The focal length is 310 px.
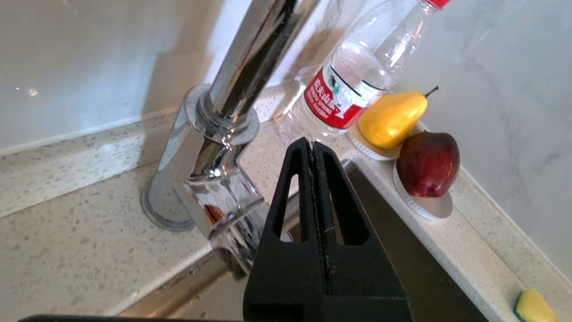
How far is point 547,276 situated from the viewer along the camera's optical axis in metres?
0.433

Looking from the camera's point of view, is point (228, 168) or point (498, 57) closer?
point (228, 168)

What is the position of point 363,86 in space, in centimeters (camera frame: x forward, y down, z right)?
(27.7, -6.7, 6.9)

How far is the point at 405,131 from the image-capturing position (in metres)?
0.419

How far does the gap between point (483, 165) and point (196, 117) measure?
1.433 feet

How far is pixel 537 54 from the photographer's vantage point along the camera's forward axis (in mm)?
365

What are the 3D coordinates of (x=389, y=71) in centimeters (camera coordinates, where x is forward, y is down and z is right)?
(27.4, -8.0, 9.2)

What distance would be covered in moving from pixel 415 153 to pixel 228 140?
30.5 centimetres

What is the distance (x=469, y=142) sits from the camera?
1.473ft

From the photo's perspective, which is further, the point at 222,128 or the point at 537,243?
the point at 537,243

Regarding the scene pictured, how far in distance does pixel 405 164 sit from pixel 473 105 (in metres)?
0.131

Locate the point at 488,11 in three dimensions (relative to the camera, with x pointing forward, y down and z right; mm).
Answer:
(378, -183, 249)

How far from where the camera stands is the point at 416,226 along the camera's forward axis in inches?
15.86

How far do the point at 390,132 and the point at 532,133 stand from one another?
178 millimetres

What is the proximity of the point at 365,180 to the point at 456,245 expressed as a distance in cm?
14.9

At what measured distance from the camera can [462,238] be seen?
42.8 centimetres

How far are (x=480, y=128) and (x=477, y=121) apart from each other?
1.1 cm

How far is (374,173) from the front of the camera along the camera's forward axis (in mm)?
415

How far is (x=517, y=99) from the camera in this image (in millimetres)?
393

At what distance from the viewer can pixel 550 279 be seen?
432 millimetres
